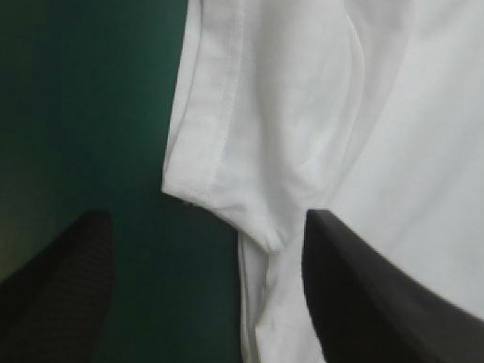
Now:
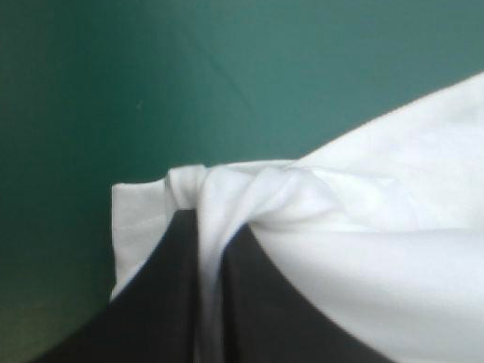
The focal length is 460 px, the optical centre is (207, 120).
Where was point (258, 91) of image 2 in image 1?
out of view
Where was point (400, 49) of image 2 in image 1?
out of view
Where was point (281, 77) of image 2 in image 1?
out of view
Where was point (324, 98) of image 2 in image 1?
out of view
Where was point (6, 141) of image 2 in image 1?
out of view
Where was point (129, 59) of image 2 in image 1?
out of view
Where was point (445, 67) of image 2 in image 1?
out of view
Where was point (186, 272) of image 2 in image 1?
on the gripper
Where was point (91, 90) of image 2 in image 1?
out of view
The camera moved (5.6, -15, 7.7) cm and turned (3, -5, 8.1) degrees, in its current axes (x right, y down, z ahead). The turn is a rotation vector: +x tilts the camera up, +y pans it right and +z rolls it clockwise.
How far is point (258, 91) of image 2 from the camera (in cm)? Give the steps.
Match in image 1: out of view, so can't triangulate
Estimated depth ~ 19.7 cm
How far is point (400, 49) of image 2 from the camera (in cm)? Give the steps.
Match in image 1: out of view, so can't triangulate
Estimated depth ~ 19.8 cm
